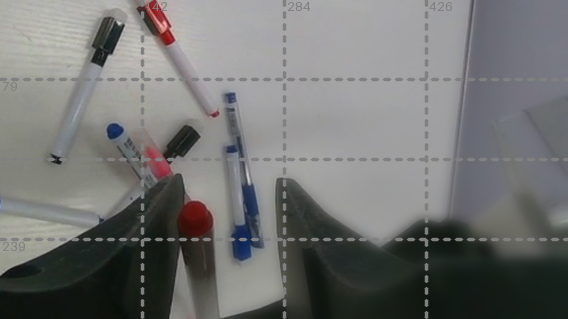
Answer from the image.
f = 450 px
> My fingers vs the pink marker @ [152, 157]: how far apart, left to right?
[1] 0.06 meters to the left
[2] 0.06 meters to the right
1
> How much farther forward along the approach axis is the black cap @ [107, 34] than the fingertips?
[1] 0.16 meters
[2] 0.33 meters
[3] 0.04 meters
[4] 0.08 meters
1
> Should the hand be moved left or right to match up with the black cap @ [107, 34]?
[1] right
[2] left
2
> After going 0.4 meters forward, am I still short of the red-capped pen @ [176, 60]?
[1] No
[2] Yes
1
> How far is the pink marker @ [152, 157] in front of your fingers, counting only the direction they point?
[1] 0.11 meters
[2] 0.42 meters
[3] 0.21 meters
1
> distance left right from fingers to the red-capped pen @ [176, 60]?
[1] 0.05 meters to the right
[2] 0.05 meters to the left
2
